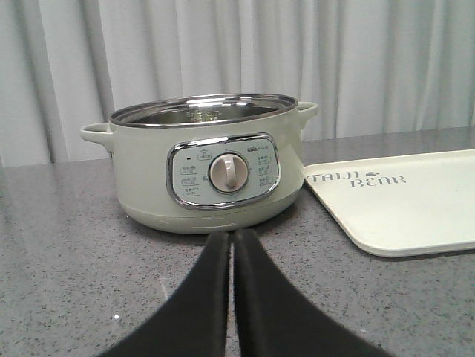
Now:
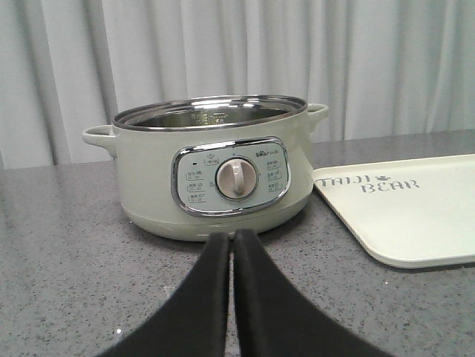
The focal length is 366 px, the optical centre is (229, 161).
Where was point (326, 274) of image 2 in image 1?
[313, 263]
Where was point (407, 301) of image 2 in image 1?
[389, 287]
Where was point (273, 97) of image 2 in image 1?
[265, 95]
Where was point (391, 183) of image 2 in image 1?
[379, 178]
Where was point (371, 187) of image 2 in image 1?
[360, 182]
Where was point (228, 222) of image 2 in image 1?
[221, 214]
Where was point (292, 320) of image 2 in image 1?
on the gripper
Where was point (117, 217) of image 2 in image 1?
[114, 212]
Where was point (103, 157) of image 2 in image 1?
[100, 154]
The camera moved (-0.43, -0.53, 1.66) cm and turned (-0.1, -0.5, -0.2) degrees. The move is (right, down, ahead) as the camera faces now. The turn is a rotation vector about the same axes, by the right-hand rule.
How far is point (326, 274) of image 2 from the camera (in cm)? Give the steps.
In image 1: (313, 263)
Lens distortion: small
Corrected for the turn = (313, 263) rotated by (0.1, 0.5, 0.2) degrees = (316, 263)
Parallax in y = 263 - 274 = -11 px
Pixels from centre = 263 - 161 = 102 px
Depth = (focal length * move down - pixels from centre * move ahead) / parallax = (366 * (-0.53) - 102 * 1.66) / (-11) = (-193.98 - 169.32) / (-11) = -363.3 / (-11) = 33.0 cm
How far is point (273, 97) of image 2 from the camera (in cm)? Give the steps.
In image 1: (265, 95)
Lens distortion: small
Corrected for the turn = (265, 95) rotated by (0.1, 0.5, 0.2) degrees = (268, 94)
Parallax in x = 268 - 273 = -5 px, too small to triangulate
Estimated depth: about 52.9 cm
